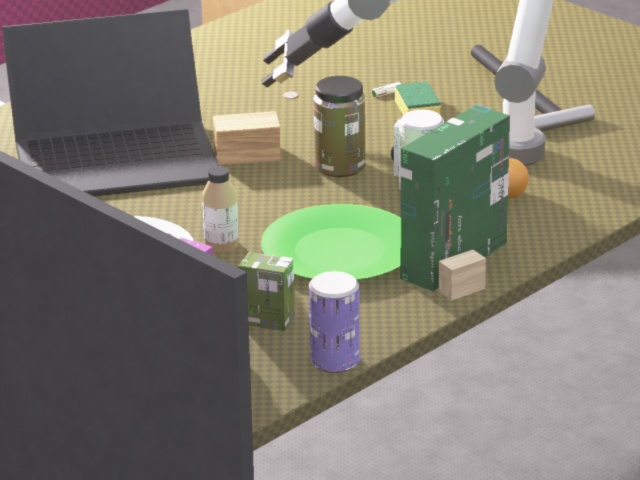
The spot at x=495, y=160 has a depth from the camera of 3.3 meters.
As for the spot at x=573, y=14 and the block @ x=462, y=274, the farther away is the spot at x=573, y=14.
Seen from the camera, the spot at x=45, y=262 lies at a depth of 3.1 meters.
